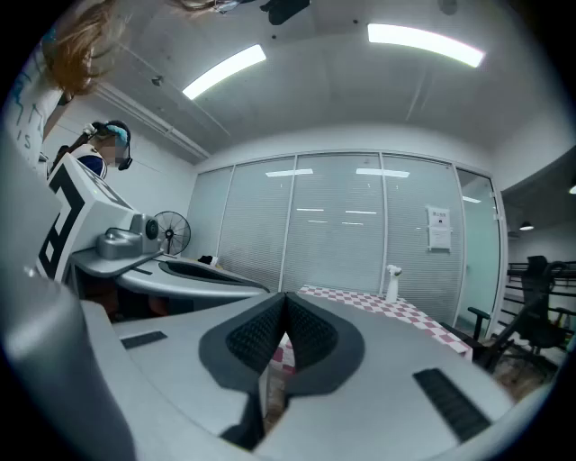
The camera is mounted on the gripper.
- What's the distance from my viewpoint to the surface at column 356, row 134? Report lengths in m.
- ~1.45 meters
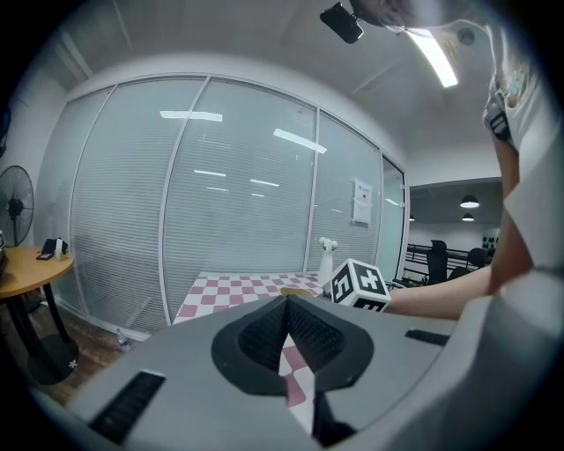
- What's the distance from my viewpoint to the surface at column 265, row 158? Report lengths in m.
- ~0.92 meters
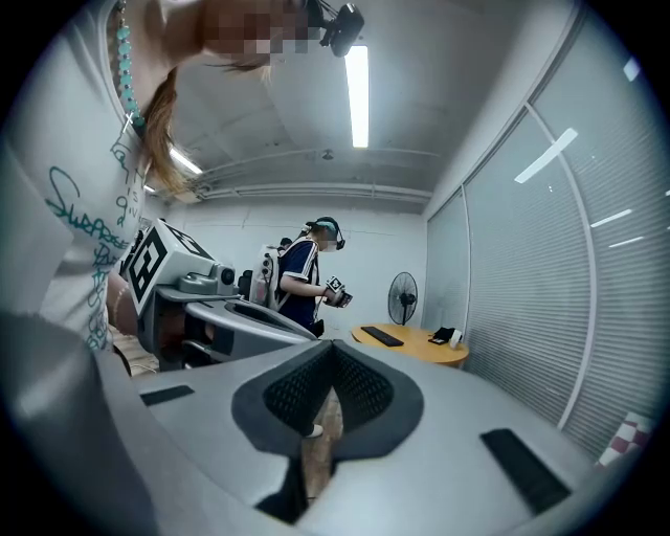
- What's the distance from my viewpoint to the surface at column 248, row 140? Report lengths in m.
- ~2.15 meters
